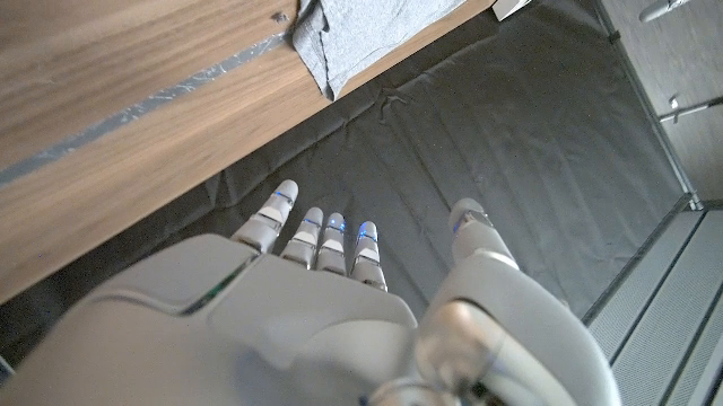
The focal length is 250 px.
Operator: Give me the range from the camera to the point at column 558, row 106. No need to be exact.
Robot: 712 millimeters
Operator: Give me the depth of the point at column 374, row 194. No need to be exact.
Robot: 545 millimeters
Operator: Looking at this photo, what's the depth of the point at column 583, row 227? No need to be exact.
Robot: 689 millimeters
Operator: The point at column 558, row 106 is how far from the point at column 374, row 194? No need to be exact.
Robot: 610 millimeters
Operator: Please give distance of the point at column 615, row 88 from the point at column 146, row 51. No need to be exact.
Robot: 1151 millimeters
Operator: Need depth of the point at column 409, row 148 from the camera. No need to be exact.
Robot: 576 millimeters
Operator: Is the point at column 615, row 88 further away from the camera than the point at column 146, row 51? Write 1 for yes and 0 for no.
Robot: 1
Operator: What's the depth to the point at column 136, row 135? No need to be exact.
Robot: 244 millimeters
